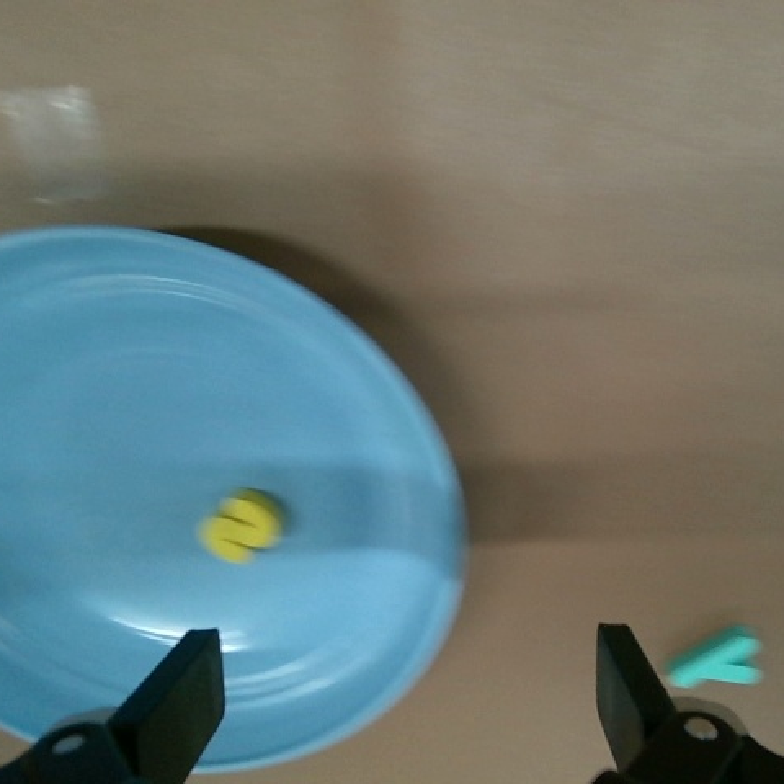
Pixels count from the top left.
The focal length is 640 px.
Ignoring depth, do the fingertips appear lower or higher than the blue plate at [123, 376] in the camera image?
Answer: lower
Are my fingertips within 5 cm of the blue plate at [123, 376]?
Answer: no
